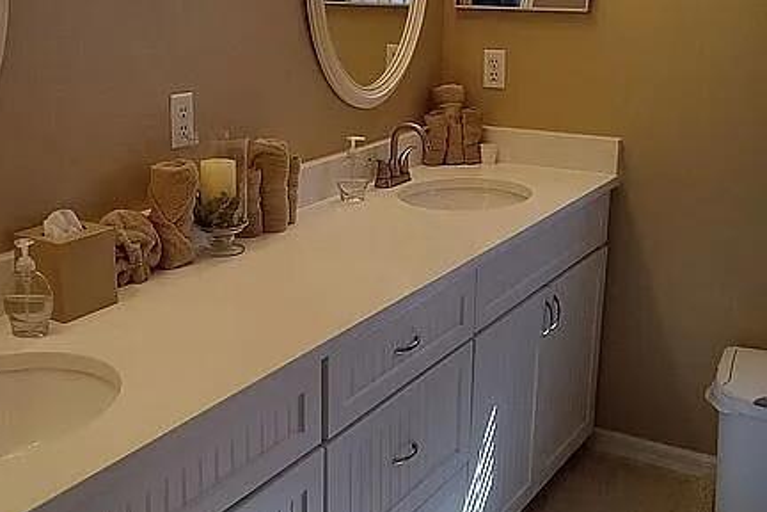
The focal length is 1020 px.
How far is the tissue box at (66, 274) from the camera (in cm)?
175.9
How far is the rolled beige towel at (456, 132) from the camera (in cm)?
298.6
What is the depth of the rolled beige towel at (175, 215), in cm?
202.1
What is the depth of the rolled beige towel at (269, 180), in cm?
227.7
